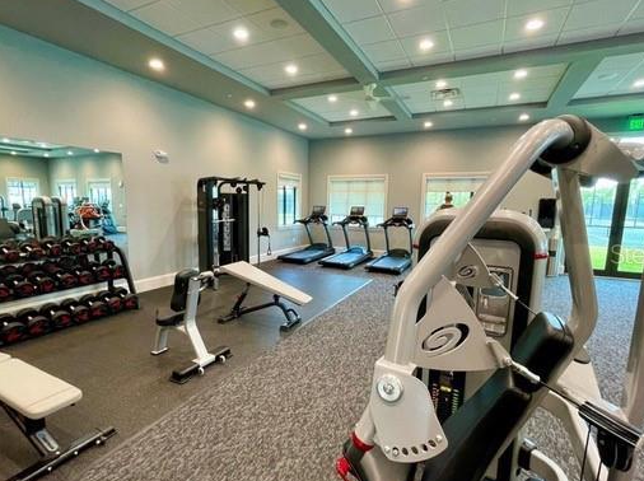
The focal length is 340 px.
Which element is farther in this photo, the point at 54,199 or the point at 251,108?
the point at 251,108

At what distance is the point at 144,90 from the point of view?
524cm

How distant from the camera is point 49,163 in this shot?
4.20m

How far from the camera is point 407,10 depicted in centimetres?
354

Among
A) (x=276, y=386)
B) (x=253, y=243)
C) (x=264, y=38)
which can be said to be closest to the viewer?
(x=276, y=386)

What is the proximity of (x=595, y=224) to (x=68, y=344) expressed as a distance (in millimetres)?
9074

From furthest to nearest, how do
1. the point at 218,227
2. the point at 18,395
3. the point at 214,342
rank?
the point at 218,227, the point at 214,342, the point at 18,395

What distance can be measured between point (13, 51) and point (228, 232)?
12.1 ft

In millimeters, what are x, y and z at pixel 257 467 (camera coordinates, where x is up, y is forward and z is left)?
(-1283, 1886, 363)

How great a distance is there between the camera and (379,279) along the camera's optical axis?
6627mm

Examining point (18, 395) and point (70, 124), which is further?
point (70, 124)

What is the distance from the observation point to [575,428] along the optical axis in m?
1.32

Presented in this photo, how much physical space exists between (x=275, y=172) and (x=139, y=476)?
729cm

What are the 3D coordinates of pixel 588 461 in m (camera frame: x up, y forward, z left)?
(-0.96, 1.44, -1.15)

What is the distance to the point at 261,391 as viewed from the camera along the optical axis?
8.68ft

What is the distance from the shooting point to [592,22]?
361cm

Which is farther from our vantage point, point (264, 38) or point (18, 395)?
point (264, 38)

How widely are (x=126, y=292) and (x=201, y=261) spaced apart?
5.45ft

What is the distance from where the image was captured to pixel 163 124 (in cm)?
557

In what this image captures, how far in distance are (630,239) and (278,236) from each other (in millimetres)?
7563

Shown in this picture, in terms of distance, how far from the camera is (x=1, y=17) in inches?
140

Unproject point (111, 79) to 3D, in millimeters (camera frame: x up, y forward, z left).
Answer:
(2184, 4787, 2877)

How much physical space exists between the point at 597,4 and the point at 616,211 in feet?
16.7
